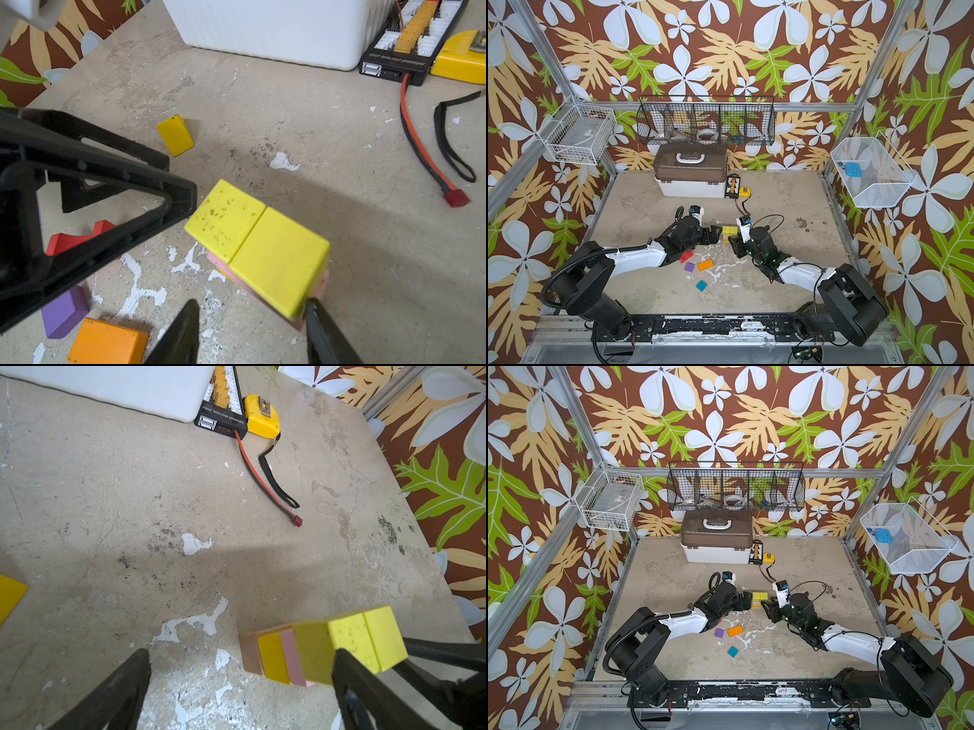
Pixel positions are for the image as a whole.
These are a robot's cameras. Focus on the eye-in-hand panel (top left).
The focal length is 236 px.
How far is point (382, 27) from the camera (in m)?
0.29
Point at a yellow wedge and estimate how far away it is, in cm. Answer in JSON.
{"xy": [175, 139], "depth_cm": 28.8}
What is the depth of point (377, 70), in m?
0.27
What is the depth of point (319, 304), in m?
0.09
